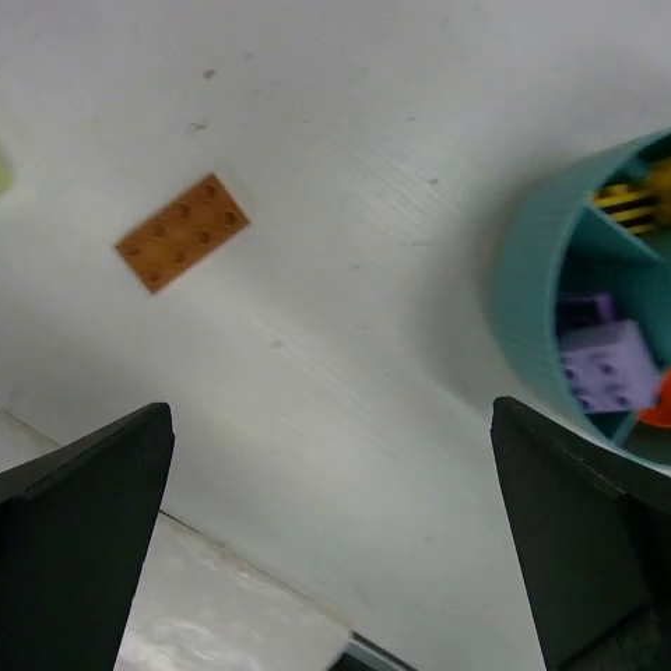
Suppose the purple brick near (614, 376) gets nudged to the left in the picture; would it end up more centred? yes
The teal bowl near (564, 245) lands on which side, left or right, if the image is flipped top-to-bottom? right
If the teal bowl near (564, 245) were slid sideways to the farther side edge of the photo, which edge would it reach, left or right? left
To keep a napkin apart from the purple brick near (614, 376), which side of the photo, left or right, should it be placed on? left
